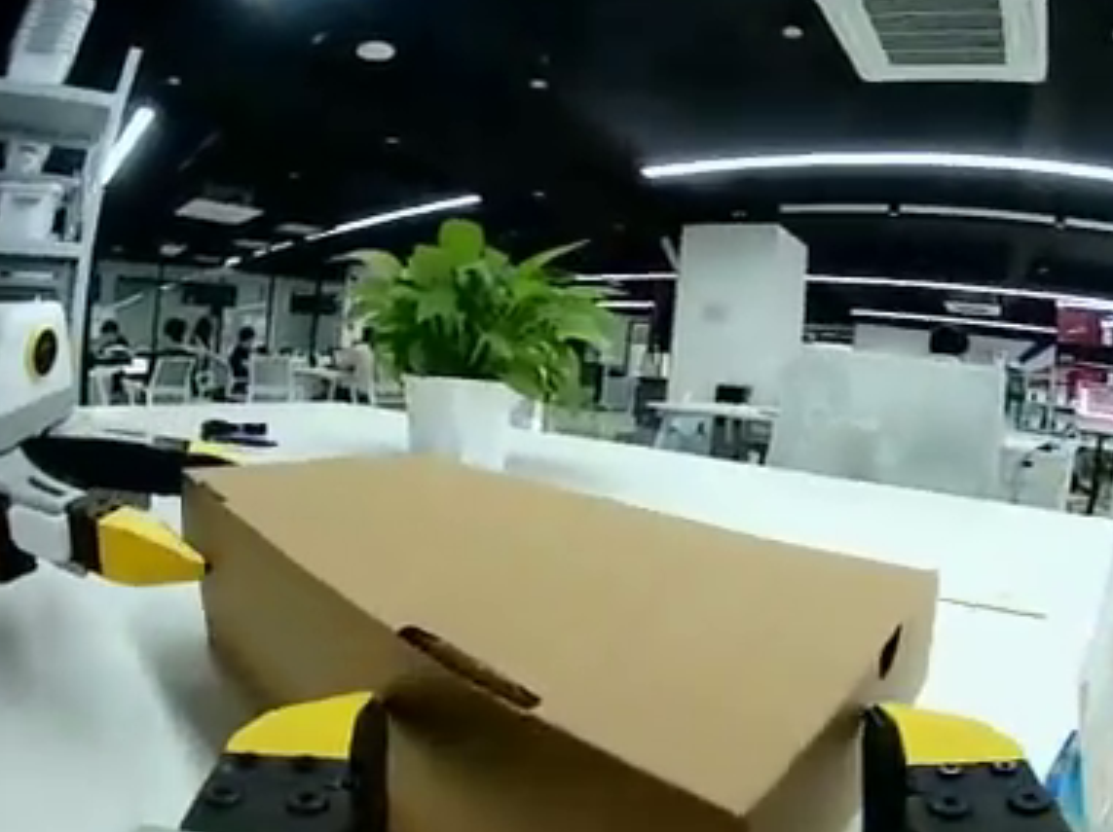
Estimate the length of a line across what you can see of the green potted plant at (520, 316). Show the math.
Actual size ≈ 28.9 cm
Endpoints: (396, 373), (590, 286)
Size in pixels = sqrt((590 - 396)^2 + (373 - 286)^2) = 213 px
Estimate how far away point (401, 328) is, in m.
0.77
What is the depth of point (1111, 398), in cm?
249.7
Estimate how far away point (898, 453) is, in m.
1.06
